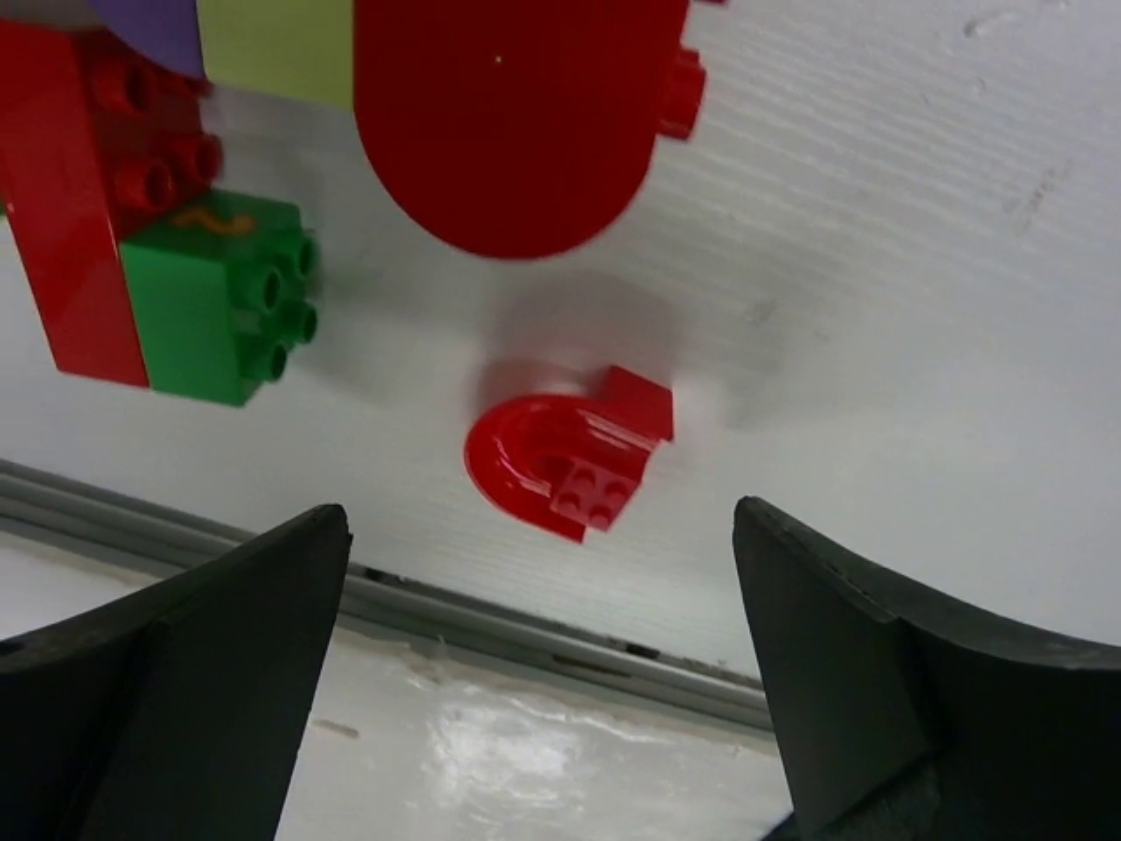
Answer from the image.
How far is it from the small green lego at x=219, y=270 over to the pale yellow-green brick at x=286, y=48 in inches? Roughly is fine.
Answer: 2in
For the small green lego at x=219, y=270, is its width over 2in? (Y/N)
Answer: N
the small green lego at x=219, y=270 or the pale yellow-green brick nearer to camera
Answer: the pale yellow-green brick
